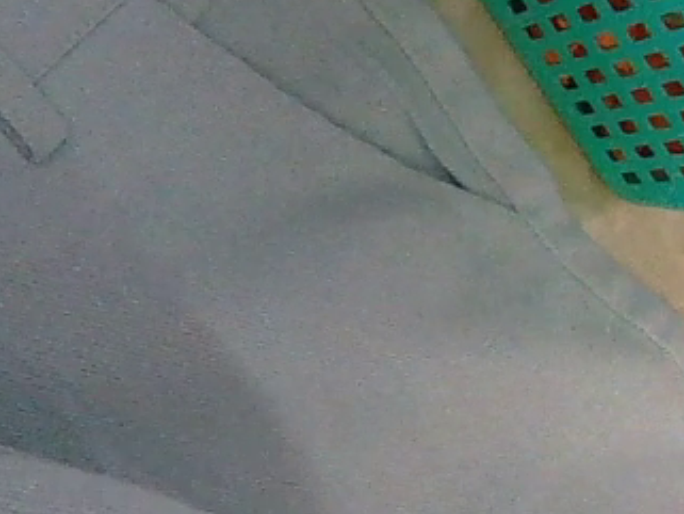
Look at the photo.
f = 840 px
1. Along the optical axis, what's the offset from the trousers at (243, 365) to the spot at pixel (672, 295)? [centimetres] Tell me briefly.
By about 10.7 cm.
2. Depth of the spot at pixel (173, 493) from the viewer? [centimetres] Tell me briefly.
The depth is 22.4 cm.
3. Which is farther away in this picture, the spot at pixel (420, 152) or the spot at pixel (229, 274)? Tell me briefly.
The spot at pixel (420, 152) is deeper.
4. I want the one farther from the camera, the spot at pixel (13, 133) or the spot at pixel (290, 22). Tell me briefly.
I'd go with the spot at pixel (290, 22).
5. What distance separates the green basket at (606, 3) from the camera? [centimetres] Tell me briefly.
About 25.7 cm from the camera.
